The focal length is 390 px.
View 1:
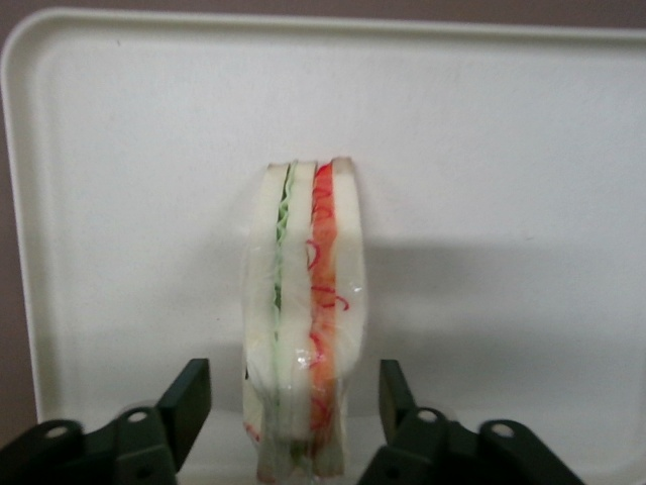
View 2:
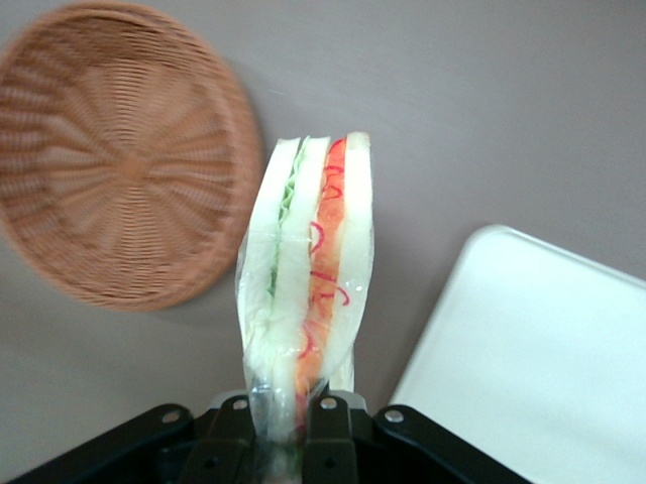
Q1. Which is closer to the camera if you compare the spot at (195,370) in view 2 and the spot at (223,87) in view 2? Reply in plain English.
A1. Looking at the spot at (195,370) in view 2 and the spot at (223,87) in view 2, the camera sits closer to the spot at (223,87) in view 2.

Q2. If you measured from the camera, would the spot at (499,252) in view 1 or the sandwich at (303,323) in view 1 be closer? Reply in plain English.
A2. Of the spot at (499,252) in view 1 and the sandwich at (303,323) in view 1, the lower depth value goes to the sandwich at (303,323) in view 1.

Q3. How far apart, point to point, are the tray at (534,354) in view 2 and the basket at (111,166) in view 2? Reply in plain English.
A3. Measured point to point, the tray at (534,354) in view 2 and the basket at (111,166) in view 2 are 49.9 cm apart.

